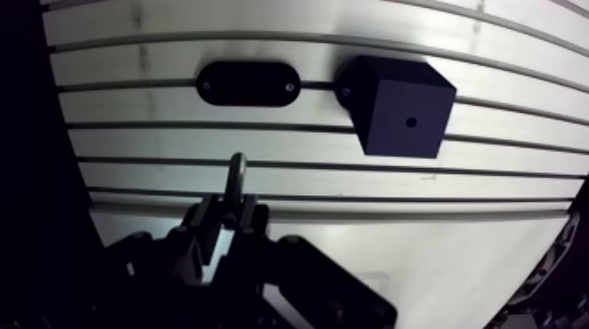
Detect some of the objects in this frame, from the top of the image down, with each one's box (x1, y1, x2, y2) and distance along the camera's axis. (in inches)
black box with hole: [335, 56, 457, 158], 10.7 in
black oval plate: [196, 61, 301, 107], 12.2 in

